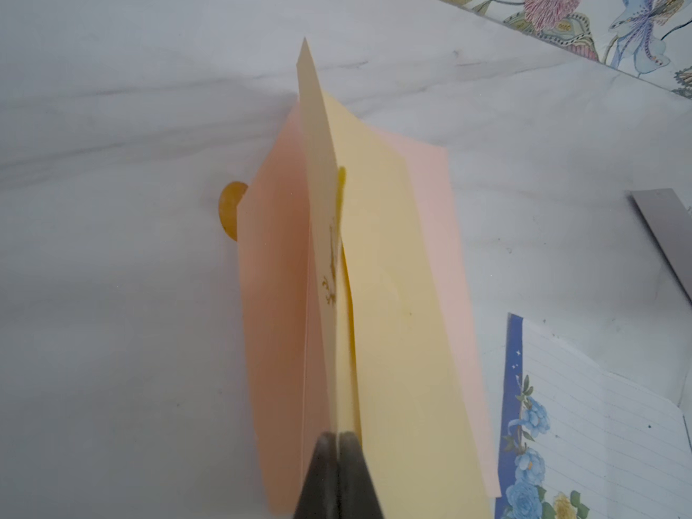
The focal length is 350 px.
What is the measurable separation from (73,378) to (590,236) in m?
0.377

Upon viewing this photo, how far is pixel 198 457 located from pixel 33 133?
16.2 cm

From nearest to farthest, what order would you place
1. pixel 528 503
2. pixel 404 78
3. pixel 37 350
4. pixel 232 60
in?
pixel 37 350
pixel 528 503
pixel 232 60
pixel 404 78

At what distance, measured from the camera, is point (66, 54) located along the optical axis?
18.9 centimetres

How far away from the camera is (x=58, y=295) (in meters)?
0.147

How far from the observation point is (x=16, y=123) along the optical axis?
166 millimetres

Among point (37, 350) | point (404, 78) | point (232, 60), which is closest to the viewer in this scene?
point (37, 350)

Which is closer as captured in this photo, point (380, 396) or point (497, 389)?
point (380, 396)

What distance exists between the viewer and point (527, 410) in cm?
21.9

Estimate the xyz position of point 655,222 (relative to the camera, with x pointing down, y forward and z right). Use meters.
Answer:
(-0.036, 0.374, 0.322)

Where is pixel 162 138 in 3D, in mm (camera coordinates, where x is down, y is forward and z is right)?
(-62, 192, -100)

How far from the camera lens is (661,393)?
0.275m

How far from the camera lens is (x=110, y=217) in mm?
166

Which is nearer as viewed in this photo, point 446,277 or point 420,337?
point 420,337

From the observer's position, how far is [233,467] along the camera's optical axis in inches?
5.84

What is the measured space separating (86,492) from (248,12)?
11.04 inches

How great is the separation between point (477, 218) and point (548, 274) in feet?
0.230

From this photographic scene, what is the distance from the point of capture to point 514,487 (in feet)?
0.643

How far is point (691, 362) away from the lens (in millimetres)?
306

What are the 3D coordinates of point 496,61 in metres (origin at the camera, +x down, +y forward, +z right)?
(-0.197, 0.375, 0.159)

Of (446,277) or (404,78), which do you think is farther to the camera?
(404,78)

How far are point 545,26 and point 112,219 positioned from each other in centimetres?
56.7

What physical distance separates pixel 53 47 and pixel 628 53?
72.6 centimetres
